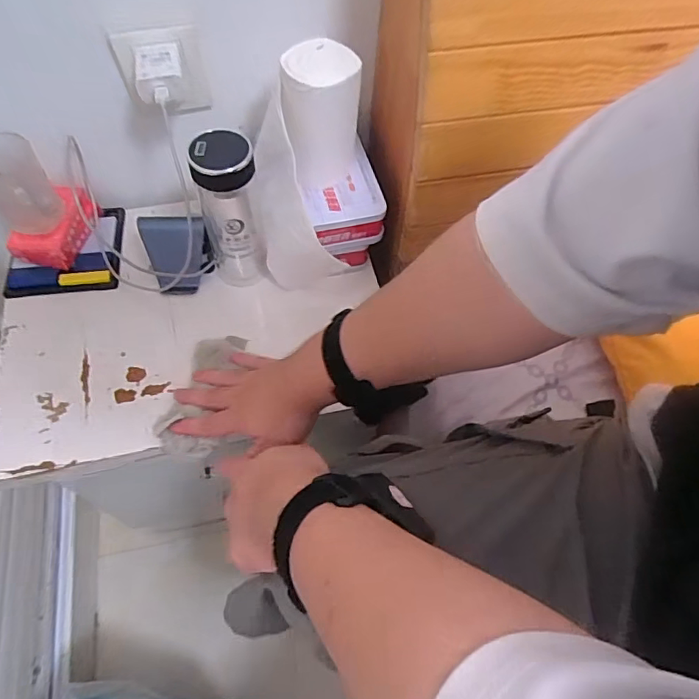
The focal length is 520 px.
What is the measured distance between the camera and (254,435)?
488 mm

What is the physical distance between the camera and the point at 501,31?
1.510ft

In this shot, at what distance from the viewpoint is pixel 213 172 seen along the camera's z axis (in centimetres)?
49.9

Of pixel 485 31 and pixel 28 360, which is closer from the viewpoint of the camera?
pixel 485 31

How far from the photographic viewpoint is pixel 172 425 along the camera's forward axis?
538 mm

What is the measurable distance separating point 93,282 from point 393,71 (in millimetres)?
429

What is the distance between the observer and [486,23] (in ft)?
1.488

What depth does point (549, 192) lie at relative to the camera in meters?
0.295

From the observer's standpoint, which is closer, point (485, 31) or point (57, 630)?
point (485, 31)

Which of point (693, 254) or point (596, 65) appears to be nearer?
point (693, 254)

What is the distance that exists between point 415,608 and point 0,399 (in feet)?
1.738

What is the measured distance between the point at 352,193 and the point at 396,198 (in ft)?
0.168

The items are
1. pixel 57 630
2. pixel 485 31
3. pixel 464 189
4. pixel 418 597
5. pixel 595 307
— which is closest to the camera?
pixel 418 597

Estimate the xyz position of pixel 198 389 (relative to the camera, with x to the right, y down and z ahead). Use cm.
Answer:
(-16.3, 4.3, 56.3)

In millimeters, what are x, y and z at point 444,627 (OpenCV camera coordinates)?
(38, 111, 208)

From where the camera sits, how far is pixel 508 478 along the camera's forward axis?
0.392 meters

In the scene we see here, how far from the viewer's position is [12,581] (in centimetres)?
81.2

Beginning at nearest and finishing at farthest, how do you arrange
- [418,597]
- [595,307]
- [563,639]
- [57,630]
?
[563,639]
[418,597]
[595,307]
[57,630]

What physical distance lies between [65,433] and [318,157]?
1.323ft

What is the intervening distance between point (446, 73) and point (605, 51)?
0.514 feet

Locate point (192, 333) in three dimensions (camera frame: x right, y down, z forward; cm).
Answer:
(-18.4, -1.8, 60.9)

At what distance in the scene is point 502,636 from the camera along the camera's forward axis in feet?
0.650

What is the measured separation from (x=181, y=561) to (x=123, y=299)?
24.40 inches
